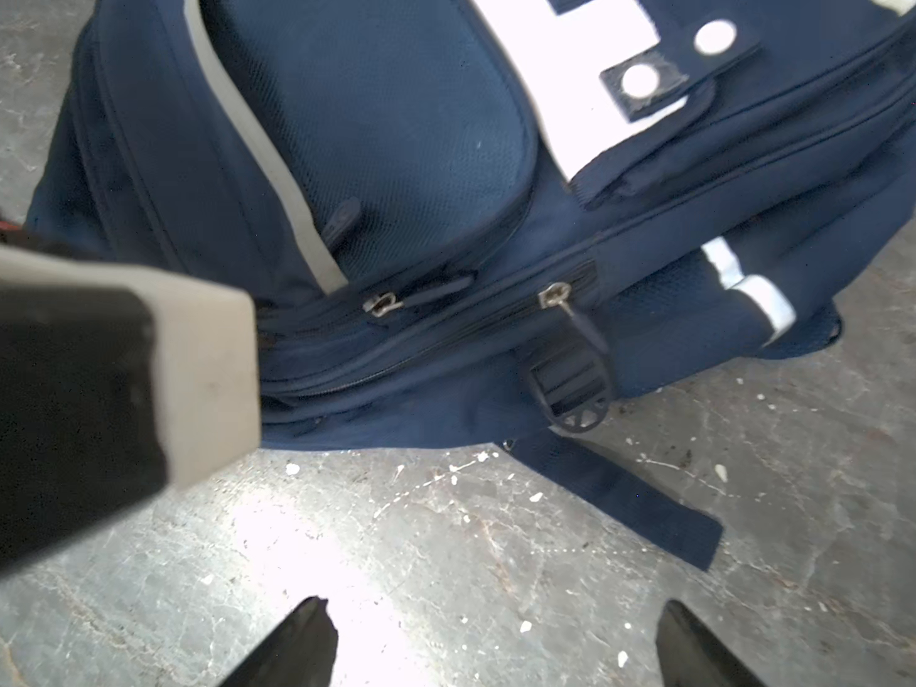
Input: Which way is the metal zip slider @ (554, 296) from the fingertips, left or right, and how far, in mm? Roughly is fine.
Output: 25 millimetres to the right
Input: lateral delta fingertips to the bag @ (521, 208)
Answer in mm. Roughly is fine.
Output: 12 millimetres to the right
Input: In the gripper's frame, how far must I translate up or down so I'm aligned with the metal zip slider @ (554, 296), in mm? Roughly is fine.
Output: 40 millimetres up
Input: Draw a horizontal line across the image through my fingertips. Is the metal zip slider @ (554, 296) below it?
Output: no
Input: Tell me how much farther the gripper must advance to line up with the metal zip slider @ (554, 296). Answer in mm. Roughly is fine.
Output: approx. 97 millimetres
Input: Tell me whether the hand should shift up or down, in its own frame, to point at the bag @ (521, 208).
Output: up
